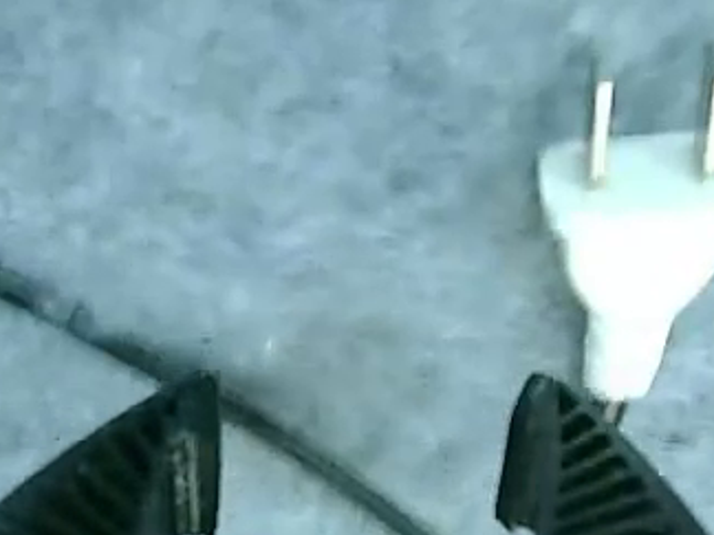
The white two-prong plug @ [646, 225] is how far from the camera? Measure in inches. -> Roughly 4.8in.
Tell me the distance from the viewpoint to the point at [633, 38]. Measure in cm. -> About 11.5cm.
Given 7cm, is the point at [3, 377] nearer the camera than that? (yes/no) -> No.
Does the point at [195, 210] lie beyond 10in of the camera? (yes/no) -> No.
